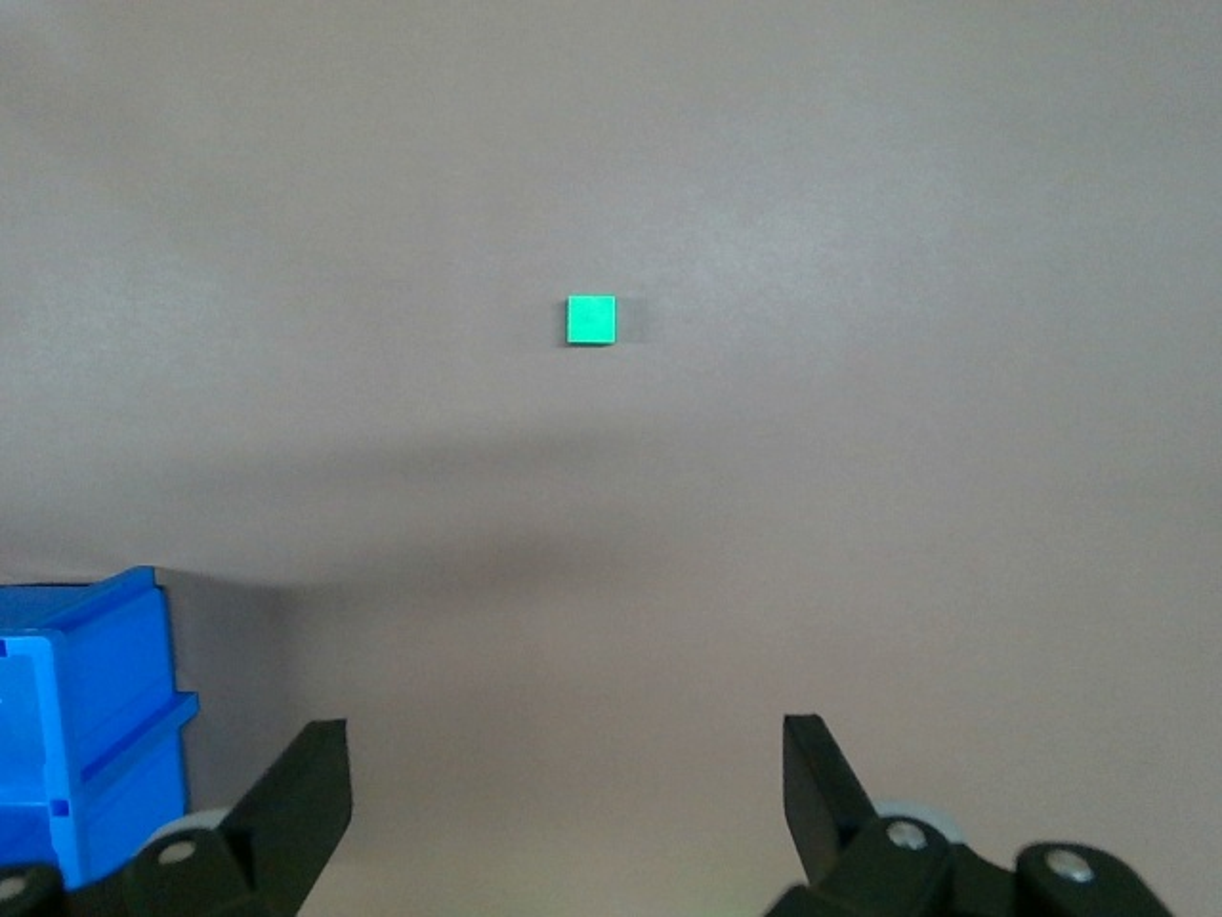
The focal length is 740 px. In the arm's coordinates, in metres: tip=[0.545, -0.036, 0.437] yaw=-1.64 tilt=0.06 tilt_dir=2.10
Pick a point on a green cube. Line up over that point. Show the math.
Green cube: at (594, 318)
Spot straight below the gripper: (624, 453)
Offset right in the image ~ -0.020 m
Offset up in the image ~ 0.107 m
Image right, in the arm's axes = (cos(yaw), sin(yaw)) = (cos(-1.64), sin(-1.64)) = (-0.069, -0.998)
Image up, in the arm's axes = (-sin(yaw), cos(yaw)) = (0.998, -0.069)
Move = offset right * image right + offset up * image up = -0.020 * (-0.069, -0.998) + 0.107 * (0.998, -0.069) = (0.108, 0.013) m
Goal = tip + move = (0.545, -0.036) + (0.108, 0.013) = (0.653, -0.023) m
Distance to move = sqrt(0.108**2 + 0.013**2) = 0.109 m
Lined up before moving (within 0.02 m)? 0.109 >= 0.02, so no
